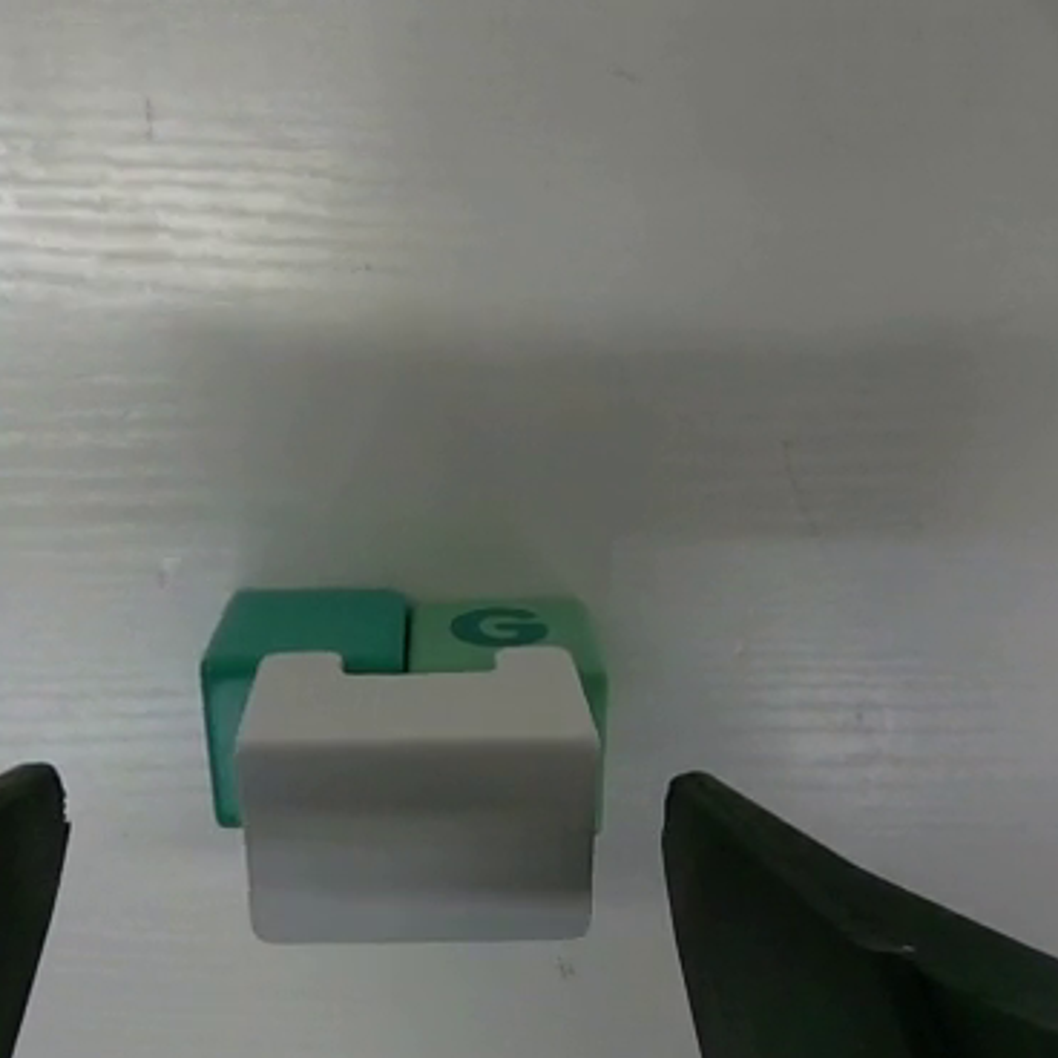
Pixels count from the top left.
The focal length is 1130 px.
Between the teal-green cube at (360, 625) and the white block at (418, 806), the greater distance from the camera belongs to the teal-green cube.
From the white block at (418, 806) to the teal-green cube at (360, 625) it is 4 centimeters.
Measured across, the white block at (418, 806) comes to 4 centimeters.
